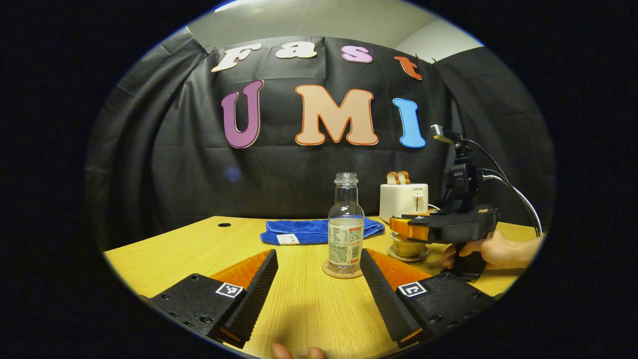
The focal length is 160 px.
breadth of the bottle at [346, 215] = 5.4 centimetres.
